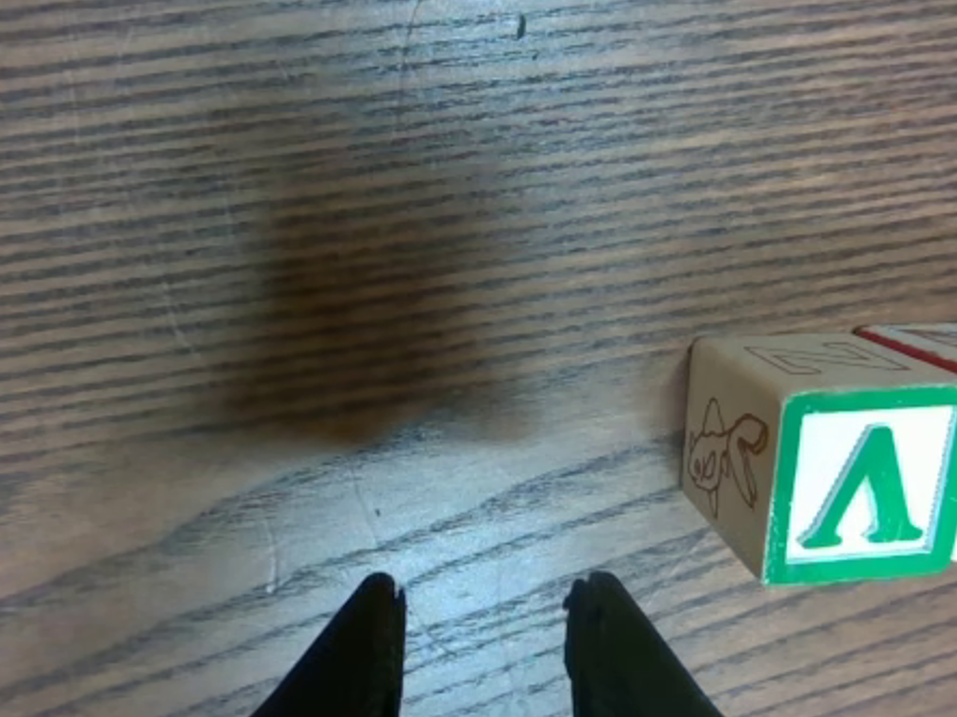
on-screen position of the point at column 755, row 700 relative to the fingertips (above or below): below
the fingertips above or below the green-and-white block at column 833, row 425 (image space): below
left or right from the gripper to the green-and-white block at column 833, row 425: right
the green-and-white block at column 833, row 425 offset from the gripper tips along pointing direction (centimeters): 1
